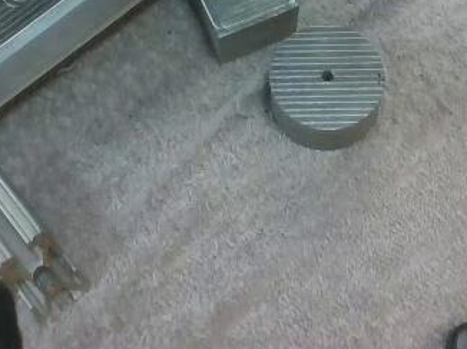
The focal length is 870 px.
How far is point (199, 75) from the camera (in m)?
0.408
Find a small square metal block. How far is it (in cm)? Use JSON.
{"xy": [247, 6], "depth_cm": 38.9}
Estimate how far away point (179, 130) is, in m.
0.398
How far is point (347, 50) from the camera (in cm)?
37.8
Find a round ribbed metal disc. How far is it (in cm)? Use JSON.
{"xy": [327, 77], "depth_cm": 37.4}
